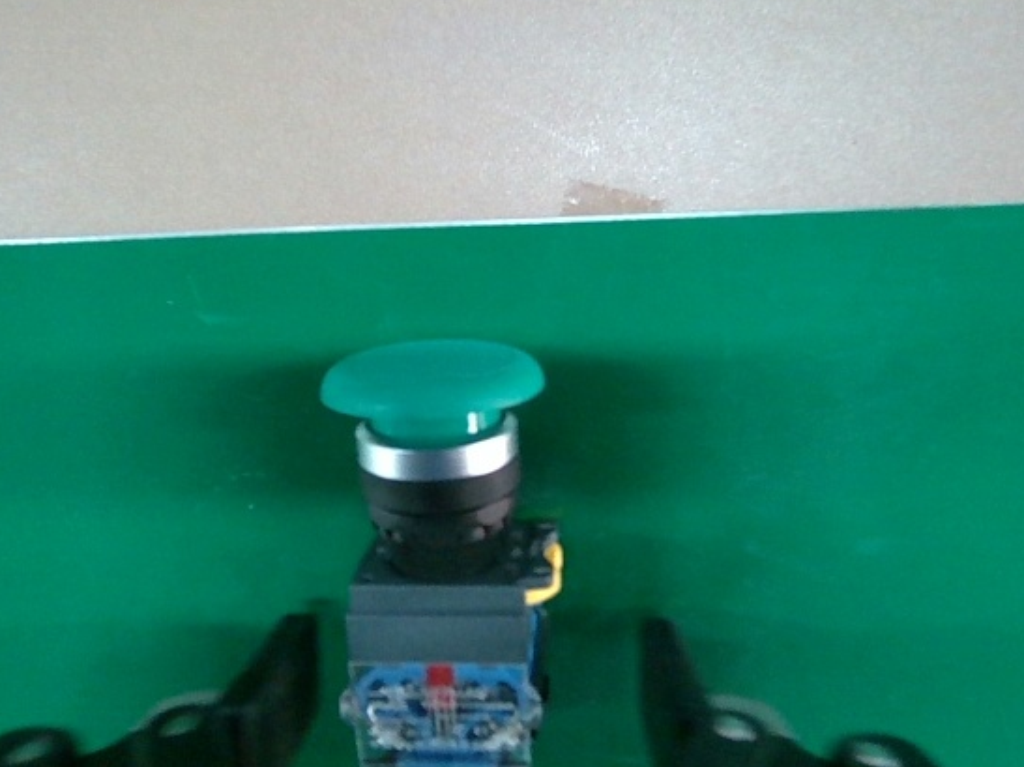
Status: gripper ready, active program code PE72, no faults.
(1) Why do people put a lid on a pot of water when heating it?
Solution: A lid keeps the heat in, so the water boils sooner.
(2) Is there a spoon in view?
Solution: No, there isn't
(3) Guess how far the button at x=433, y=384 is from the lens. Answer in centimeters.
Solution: 12.8 cm
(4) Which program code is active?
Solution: PE72
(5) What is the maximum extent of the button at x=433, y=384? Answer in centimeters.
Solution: 4.1 cm
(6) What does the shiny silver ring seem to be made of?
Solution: Metal, or metal-look plastic
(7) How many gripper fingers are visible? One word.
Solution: Two
